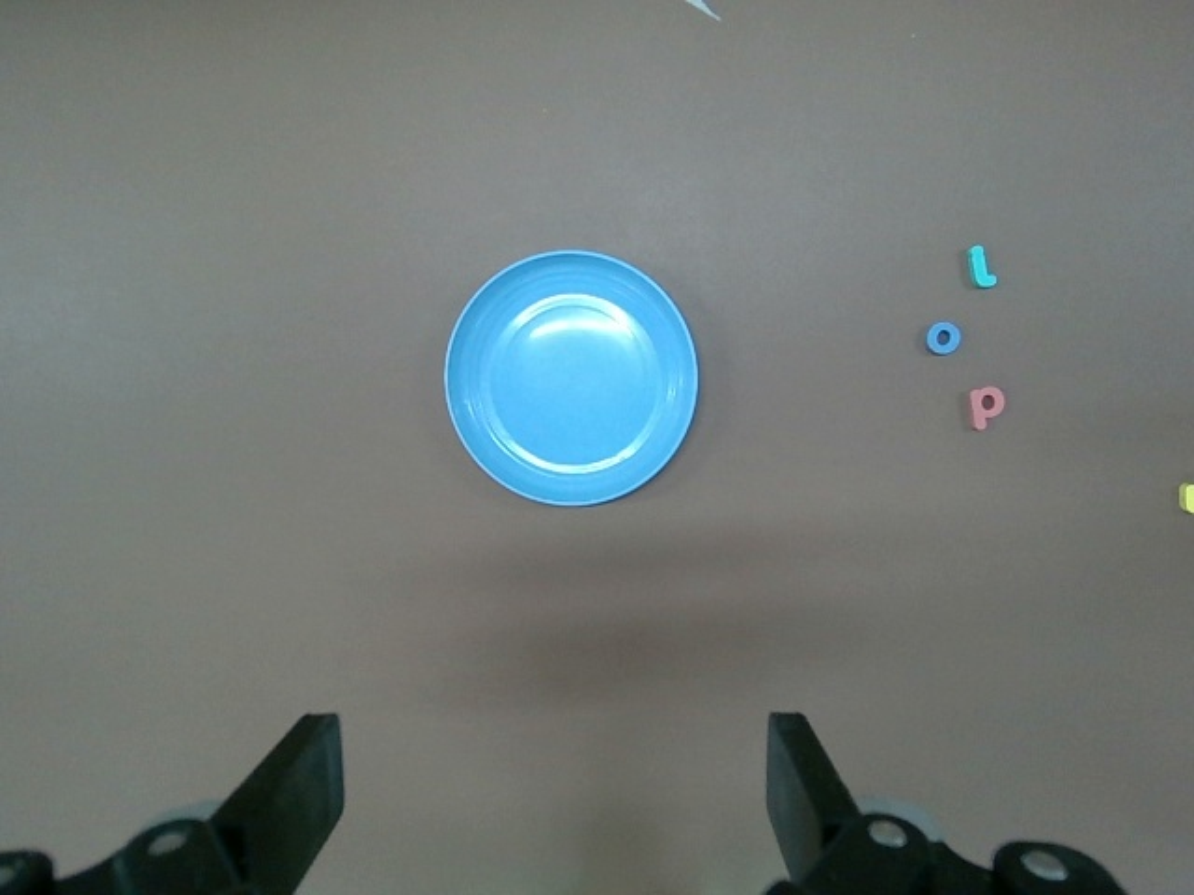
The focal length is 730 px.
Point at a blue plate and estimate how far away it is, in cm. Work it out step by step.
Position in the image: (569, 371)
Edge pixels: (570, 250), (570, 504)
Apparent span = 504 - 250 = 254 px
Actual span ≈ 19.7 cm
Depth = focal length × actual span / apparent span = 730 × 19.7 / 254 = 56.6 cm
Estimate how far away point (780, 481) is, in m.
0.582
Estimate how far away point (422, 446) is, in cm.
59.7
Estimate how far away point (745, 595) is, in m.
0.593
